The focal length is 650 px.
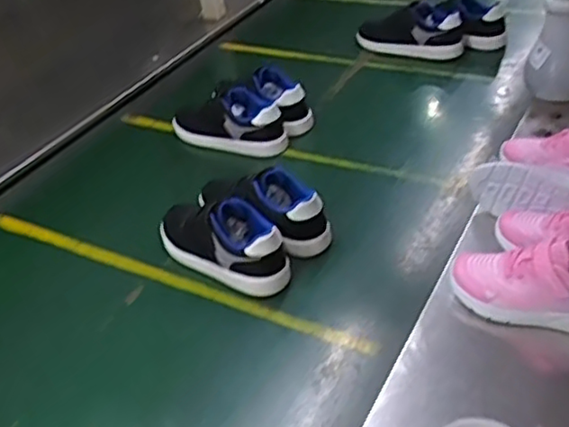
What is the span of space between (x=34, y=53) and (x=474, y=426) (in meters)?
1.804

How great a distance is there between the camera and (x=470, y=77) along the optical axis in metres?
1.220

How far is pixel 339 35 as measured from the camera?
1.466m

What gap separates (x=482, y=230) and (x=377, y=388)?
0.272m

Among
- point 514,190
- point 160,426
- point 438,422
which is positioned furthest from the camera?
point 514,190

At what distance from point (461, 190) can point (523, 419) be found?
413 mm

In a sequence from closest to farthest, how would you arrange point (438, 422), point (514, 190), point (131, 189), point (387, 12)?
1. point (438, 422)
2. point (514, 190)
3. point (131, 189)
4. point (387, 12)

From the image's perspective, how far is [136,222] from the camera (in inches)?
40.08

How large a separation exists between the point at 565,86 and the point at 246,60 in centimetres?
71.0

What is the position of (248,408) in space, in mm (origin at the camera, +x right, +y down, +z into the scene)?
(-39, 216, 718)

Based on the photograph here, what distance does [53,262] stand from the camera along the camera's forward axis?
37.41 inches

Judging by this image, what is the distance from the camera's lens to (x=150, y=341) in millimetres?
801

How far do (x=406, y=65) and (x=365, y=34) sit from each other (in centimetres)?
13.3

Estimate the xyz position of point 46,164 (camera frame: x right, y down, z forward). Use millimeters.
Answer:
(-417, -86, 1137)

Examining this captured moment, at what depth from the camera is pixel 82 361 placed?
804 mm

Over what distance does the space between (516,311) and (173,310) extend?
42.1cm

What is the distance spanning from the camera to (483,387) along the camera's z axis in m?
0.671

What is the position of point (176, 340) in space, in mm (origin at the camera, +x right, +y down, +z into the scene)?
(-132, 157, 797)

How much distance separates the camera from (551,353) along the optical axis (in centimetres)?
72.6

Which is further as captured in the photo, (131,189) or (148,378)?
(131,189)

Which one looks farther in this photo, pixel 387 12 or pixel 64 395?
pixel 387 12

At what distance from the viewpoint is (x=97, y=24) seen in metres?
2.087

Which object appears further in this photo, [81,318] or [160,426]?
[81,318]
